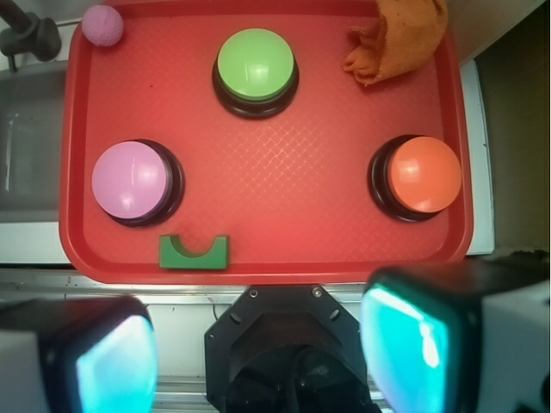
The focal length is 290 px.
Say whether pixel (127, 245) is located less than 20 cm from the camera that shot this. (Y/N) N
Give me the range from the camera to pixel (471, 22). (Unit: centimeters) 25.3 cm
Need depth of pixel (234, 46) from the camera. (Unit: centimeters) 25.7 cm
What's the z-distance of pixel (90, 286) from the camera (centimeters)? 27.8 cm
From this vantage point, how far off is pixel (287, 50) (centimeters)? 25.8 cm
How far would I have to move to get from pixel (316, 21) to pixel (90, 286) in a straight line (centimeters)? 36.4 cm
